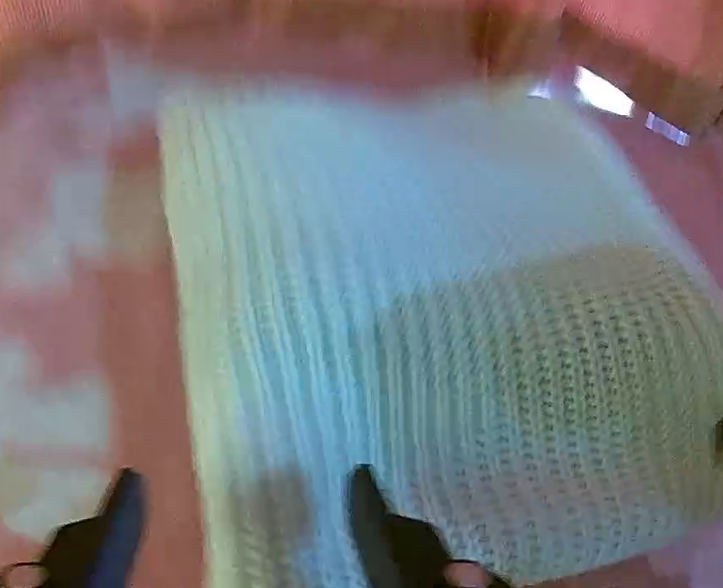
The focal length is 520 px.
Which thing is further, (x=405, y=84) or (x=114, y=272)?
(x=405, y=84)

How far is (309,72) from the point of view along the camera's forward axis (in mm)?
425

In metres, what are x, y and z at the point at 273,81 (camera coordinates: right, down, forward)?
(-0.068, -0.183, 0.415)

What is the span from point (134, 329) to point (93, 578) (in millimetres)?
178

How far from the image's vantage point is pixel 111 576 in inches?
2.92

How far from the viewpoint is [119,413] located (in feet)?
0.638

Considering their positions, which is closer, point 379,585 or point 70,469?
point 379,585

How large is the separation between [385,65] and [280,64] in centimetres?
9.6

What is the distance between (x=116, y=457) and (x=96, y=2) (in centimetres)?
31.9

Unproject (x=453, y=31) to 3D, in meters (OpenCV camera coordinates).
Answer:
(0.096, -0.240, 0.432)

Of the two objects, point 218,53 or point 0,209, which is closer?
point 0,209

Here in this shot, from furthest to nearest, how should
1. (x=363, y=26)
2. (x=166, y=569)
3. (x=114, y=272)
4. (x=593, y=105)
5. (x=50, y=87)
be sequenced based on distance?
(x=593, y=105)
(x=363, y=26)
(x=50, y=87)
(x=114, y=272)
(x=166, y=569)

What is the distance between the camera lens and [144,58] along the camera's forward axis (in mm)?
355

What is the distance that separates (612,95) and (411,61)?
9.35 inches

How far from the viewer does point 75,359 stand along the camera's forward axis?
20.8 centimetres

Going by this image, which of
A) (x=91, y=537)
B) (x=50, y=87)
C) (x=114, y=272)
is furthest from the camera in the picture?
(x=50, y=87)

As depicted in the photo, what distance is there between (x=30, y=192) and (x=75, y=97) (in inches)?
4.37

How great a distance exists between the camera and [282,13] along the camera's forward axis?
1.239ft

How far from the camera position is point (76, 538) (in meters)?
0.074

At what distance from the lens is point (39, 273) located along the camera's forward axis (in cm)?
23.9

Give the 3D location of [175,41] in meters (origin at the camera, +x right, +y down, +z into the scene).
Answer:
(-0.135, -0.205, 0.358)

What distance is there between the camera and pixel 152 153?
0.332 meters
